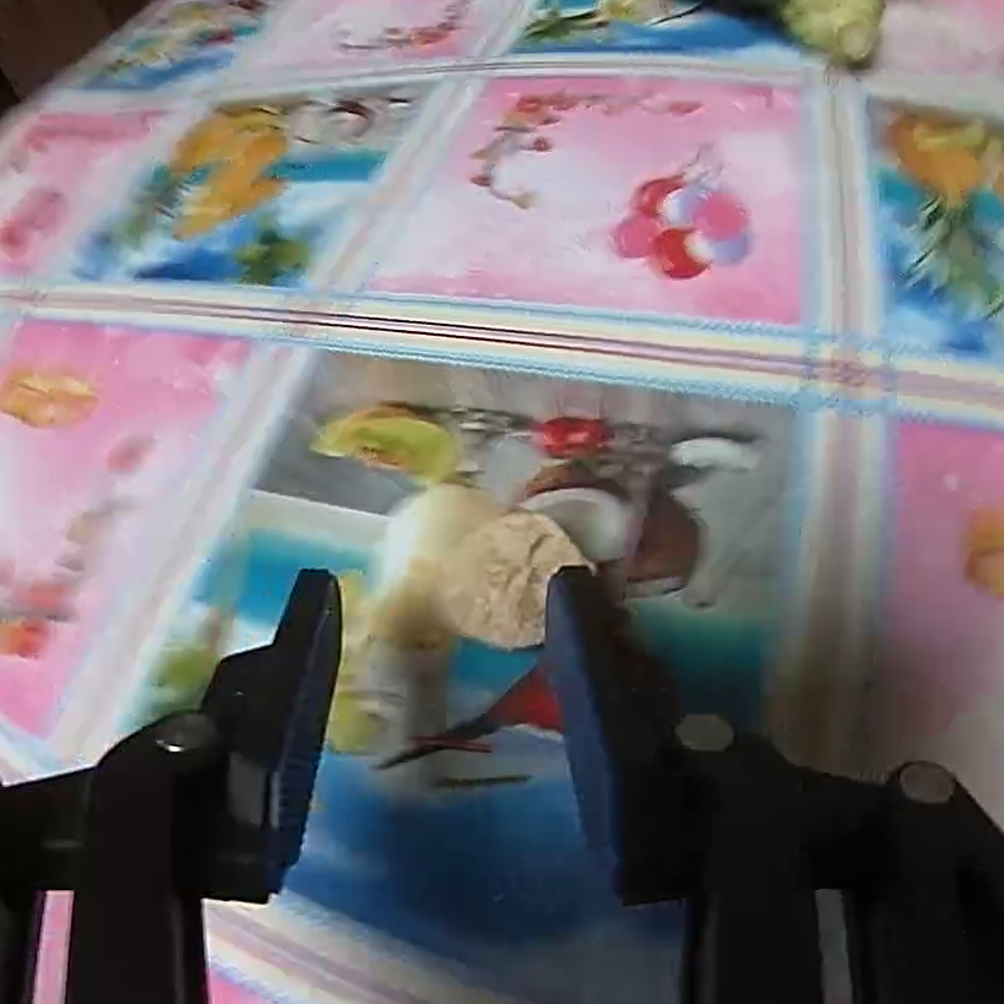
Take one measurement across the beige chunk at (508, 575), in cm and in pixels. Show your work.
Physical size ≈ 2.8 cm
Opposite edges: (473, 638), (543, 516)
Size in the image = √((543 − 473)² + (638 − 516)²) = 141 px
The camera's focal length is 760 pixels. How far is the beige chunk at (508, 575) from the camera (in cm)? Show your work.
Distance from the camera = focal length × physical size ÷ size in the image = 760 × 2.8 ÷ 141 = 15.1 cm
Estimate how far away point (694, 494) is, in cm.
14.7
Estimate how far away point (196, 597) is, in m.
0.16
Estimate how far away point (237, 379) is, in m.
0.20
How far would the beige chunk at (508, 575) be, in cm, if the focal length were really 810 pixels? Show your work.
Distance from the camera = focal length × physical size ÷ size in the image = 810 × 2.8 ÷ 141 = 16.1 cm
